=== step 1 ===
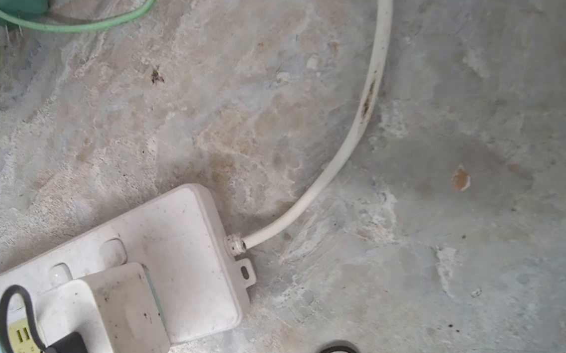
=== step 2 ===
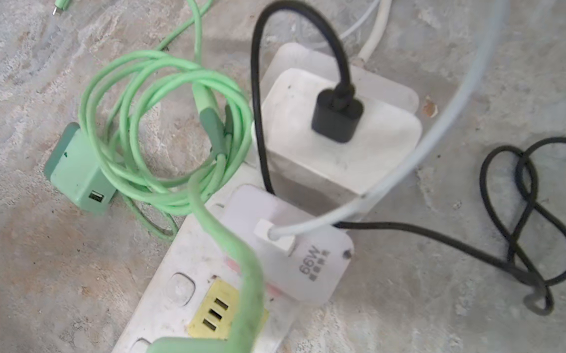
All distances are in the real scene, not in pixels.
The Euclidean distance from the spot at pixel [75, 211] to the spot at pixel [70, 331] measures 8.4 centimetres.
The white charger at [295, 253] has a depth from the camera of 13.4 centimetres.
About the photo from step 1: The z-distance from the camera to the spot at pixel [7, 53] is 22.5 centimetres.
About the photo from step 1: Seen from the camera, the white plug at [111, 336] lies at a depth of 12.2 centimetres.
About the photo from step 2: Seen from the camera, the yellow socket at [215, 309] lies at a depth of 17.8 centimetres.
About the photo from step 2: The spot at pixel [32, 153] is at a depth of 23.4 centimetres.
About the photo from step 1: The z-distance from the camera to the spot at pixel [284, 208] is 20.6 centimetres.
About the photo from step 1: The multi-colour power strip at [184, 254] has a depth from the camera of 17.6 centimetres.
